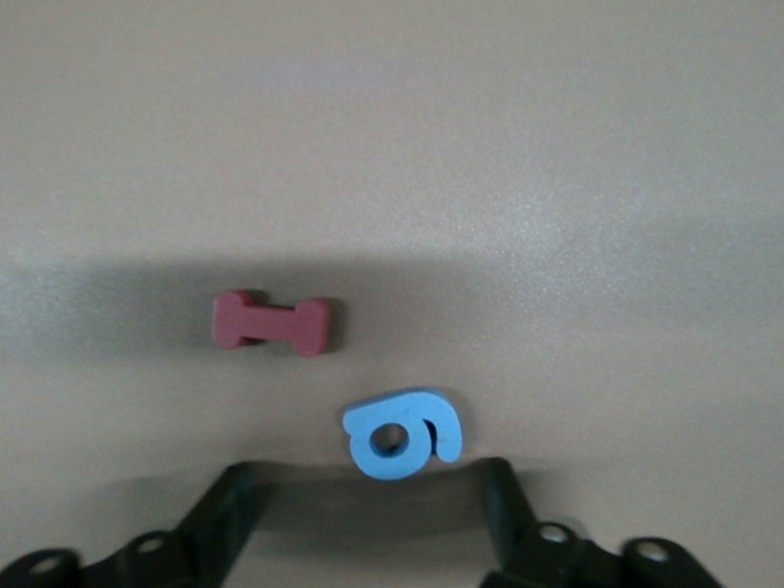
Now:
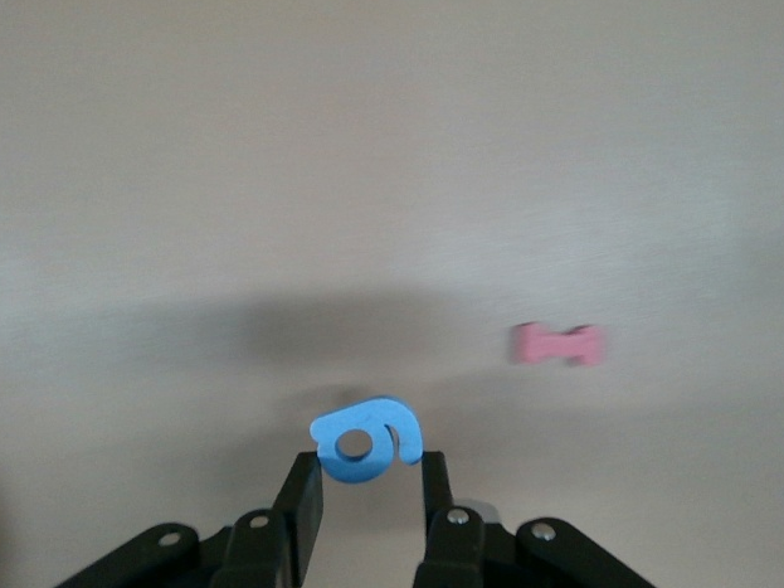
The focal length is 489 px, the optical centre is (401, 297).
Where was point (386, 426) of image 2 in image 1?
moved
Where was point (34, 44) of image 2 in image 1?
out of view
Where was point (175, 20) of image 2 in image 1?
out of view
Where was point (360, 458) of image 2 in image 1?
moved
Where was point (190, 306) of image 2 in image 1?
out of view
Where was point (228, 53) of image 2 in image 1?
out of view
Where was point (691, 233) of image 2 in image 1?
[516, 168]
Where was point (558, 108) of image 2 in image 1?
out of view
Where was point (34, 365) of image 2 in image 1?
out of view
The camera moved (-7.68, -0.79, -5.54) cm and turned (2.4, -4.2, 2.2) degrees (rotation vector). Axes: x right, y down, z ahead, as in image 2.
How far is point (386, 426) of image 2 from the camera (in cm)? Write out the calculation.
Same point in image 1: it moved, so can't triangulate
Depth by eye: about 15.1 cm
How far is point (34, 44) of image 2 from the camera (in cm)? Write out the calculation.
Same point in image 1: out of view, so can't triangulate
Depth by eye: about 21.9 cm
